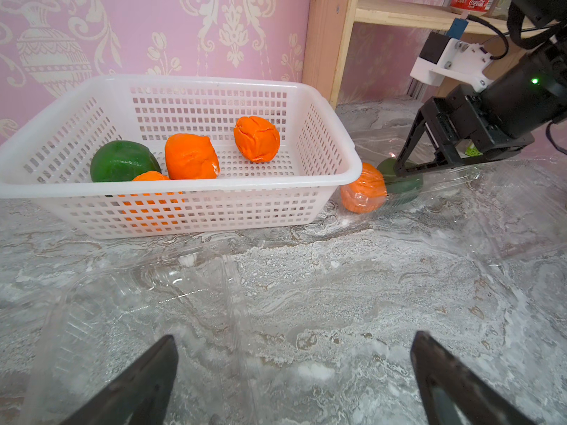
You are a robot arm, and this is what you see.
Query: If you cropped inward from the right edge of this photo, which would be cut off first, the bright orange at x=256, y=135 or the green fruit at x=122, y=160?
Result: the bright orange
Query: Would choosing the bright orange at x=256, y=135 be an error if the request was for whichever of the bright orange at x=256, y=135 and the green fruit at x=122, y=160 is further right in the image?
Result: no
